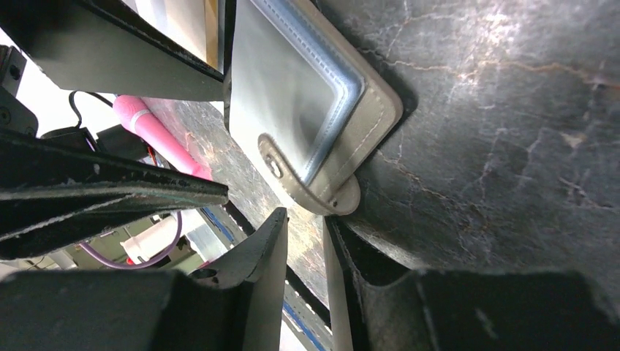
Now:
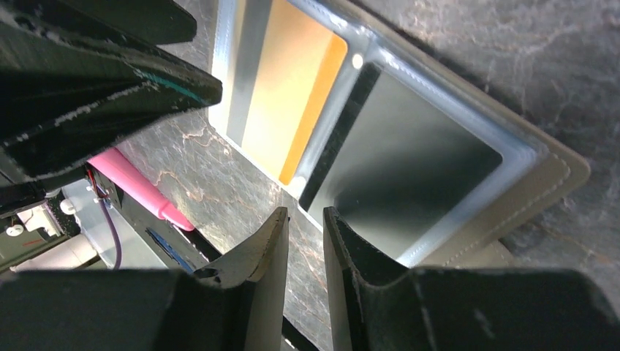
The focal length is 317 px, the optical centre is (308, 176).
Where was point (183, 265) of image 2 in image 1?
[223, 230]
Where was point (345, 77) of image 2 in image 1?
out of view
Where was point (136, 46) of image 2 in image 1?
moved
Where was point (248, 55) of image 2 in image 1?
out of view
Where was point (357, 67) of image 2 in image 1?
out of view
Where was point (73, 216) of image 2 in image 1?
hidden
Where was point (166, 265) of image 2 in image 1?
[215, 233]
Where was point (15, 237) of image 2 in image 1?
hidden
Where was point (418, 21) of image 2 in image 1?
out of view
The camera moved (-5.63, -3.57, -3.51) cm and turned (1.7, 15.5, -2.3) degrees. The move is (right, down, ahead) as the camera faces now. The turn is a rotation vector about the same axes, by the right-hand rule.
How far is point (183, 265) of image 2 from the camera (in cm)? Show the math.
In image 1: (223, 230)
Lens distortion: small
With the camera's turn undone = (223, 230) rotated by (-1.7, -15.5, 2.3) degrees = (118, 241)
Disparity in x = 118 - 183 = -65 px
Pixels from centre = 118 - 308 = -190 px
Depth = (focal length · move right - pixels from centre · move ahead) / disparity = (317 · (-5.63) - (-190) · (-3.51)) / (-65) = (-1784.71 - 666.9) / (-65) = -2451.61 / (-65) = 37.7 cm
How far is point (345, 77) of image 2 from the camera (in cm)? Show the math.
In image 1: out of view, so can't triangulate
Depth ≈ 12.5 cm
